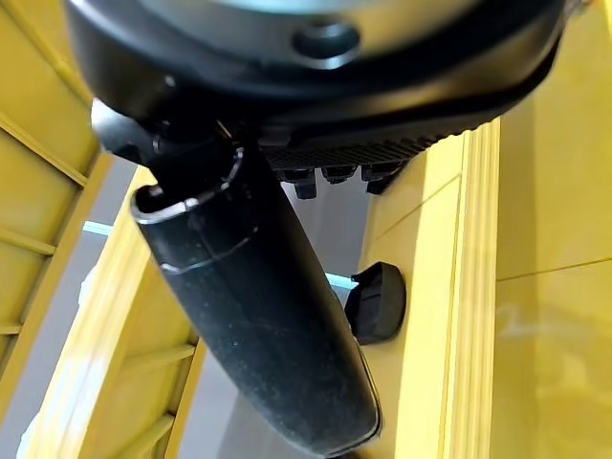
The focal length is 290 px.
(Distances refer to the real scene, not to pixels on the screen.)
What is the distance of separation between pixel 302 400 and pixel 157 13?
83 millimetres

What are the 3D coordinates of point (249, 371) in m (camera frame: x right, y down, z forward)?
(-0.013, 0.031, 0.069)

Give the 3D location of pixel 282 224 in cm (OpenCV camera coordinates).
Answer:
(-0.5, -0.3, 6.3)

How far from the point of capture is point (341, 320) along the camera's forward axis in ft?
0.251

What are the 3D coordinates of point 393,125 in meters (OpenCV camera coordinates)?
(0.018, -0.024, 0.060)

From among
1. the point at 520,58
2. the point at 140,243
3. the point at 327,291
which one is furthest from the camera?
the point at 140,243

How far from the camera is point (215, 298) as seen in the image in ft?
0.199

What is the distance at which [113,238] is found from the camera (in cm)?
32.1

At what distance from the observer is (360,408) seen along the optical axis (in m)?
0.082

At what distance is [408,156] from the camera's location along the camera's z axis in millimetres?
80

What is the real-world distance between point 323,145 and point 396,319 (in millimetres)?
454

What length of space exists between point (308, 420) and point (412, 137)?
77 mm

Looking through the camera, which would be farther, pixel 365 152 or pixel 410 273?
pixel 410 273

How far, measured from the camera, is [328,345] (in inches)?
2.82

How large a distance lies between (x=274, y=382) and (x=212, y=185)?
0.049 metres

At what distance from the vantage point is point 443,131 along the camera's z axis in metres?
0.066

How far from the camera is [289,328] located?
0.066 m

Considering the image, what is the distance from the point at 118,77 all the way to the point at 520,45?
67mm

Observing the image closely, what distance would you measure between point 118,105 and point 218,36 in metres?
0.023

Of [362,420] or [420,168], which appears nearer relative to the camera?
[362,420]

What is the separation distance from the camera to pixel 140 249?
0.322 metres

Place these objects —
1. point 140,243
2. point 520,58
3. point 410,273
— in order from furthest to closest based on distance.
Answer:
point 410,273 > point 140,243 > point 520,58

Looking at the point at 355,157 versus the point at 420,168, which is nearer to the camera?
the point at 355,157
